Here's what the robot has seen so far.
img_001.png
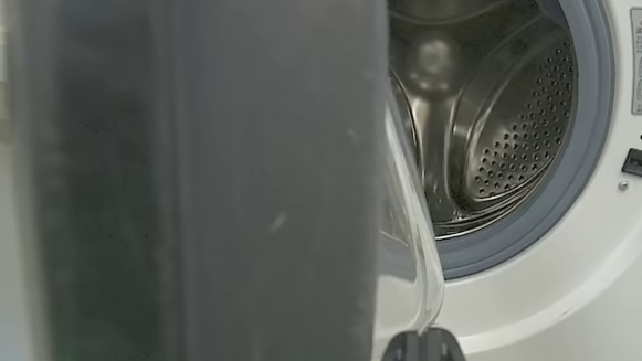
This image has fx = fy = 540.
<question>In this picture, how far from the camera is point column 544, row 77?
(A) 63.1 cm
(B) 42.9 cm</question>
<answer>(B) 42.9 cm</answer>
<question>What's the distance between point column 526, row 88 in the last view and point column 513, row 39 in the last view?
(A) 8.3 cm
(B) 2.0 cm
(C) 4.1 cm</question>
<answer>(C) 4.1 cm</answer>
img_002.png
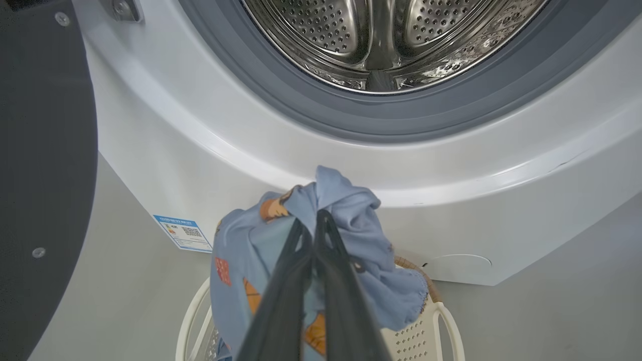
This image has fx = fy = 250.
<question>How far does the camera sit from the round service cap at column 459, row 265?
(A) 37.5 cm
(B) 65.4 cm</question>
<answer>(A) 37.5 cm</answer>
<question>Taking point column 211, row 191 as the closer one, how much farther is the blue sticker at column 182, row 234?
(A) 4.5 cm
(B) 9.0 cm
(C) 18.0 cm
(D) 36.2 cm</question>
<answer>(B) 9.0 cm</answer>
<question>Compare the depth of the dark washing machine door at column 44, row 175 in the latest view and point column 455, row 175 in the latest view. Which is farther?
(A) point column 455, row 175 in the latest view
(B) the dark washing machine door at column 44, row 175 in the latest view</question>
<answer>(A) point column 455, row 175 in the latest view</answer>
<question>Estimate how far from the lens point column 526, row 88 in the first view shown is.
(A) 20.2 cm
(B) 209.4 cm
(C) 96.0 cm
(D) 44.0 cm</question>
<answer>(D) 44.0 cm</answer>
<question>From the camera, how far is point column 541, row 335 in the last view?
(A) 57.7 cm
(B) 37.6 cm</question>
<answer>(B) 37.6 cm</answer>
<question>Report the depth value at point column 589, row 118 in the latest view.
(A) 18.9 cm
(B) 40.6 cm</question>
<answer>(A) 18.9 cm</answer>
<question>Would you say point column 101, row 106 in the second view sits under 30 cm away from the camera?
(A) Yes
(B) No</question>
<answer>(A) Yes</answer>
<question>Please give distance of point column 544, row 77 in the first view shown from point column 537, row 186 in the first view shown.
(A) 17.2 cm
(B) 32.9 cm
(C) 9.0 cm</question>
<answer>(C) 9.0 cm</answer>
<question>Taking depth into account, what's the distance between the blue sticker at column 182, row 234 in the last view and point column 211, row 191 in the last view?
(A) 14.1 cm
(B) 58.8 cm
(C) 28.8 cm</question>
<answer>(A) 14.1 cm</answer>
